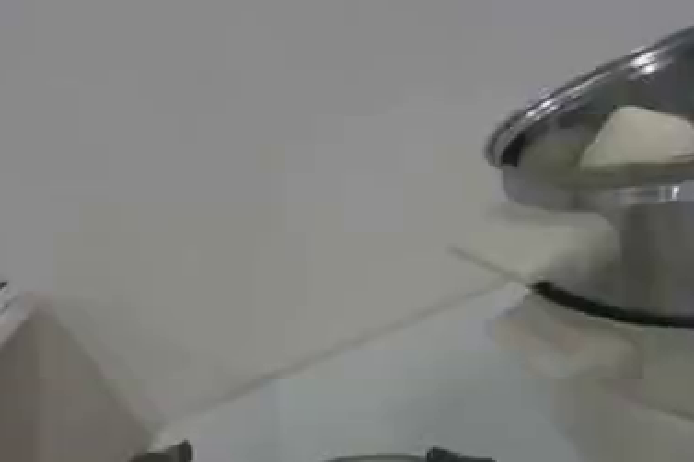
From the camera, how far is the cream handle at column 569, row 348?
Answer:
Approx. 11.8 in.
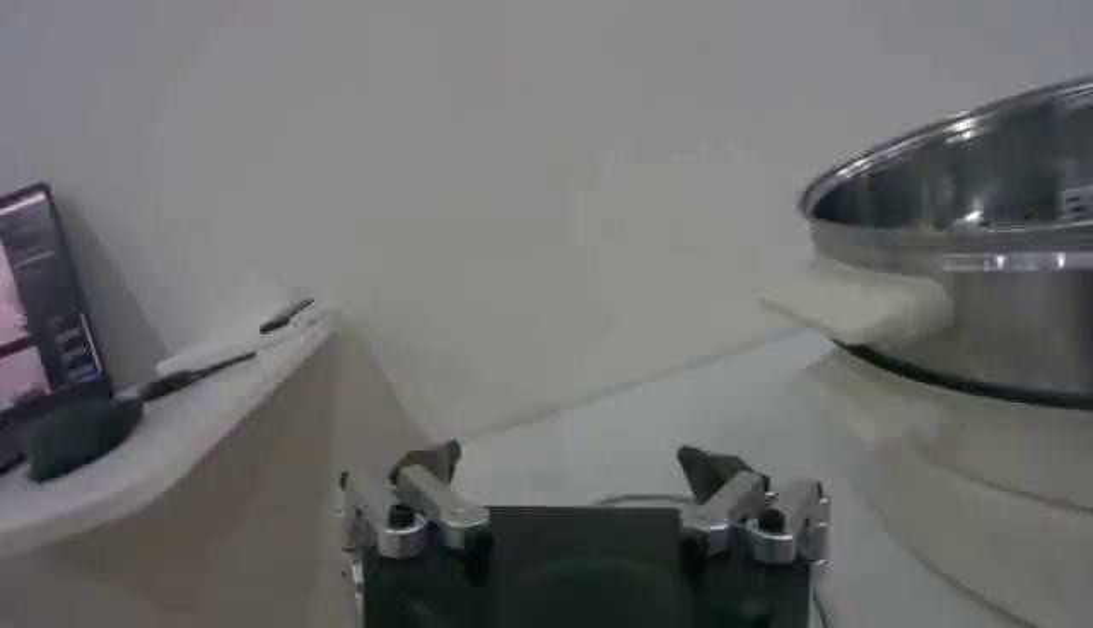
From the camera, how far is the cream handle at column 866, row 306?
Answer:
Approx. 9.6 in.
